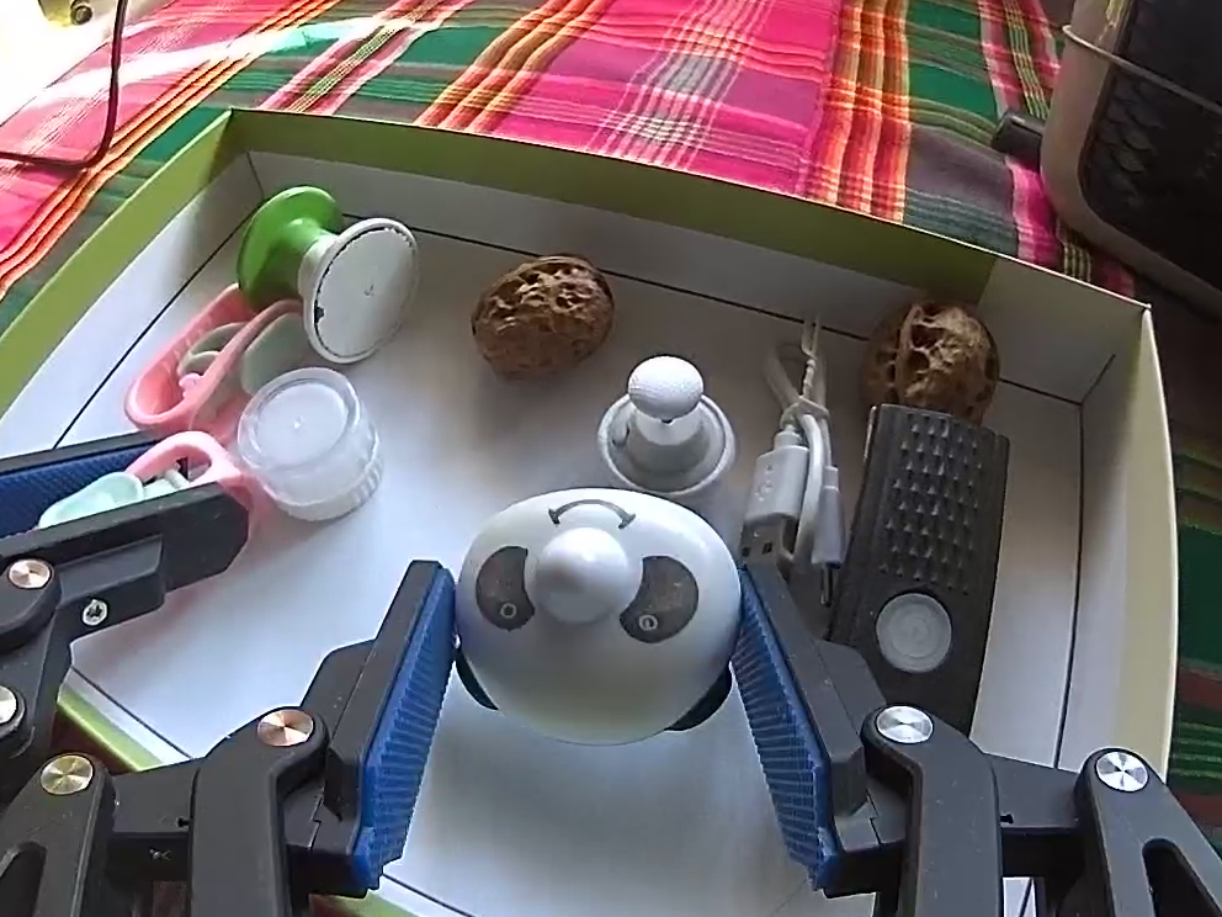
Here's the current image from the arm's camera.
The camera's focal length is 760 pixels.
Query: State which way the black remote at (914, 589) must move sideways for it to be horizontally centred in the photo.
Result: left
Query: To put the black remote where the white knob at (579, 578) is, should it go right or left in the photo?
Result: left
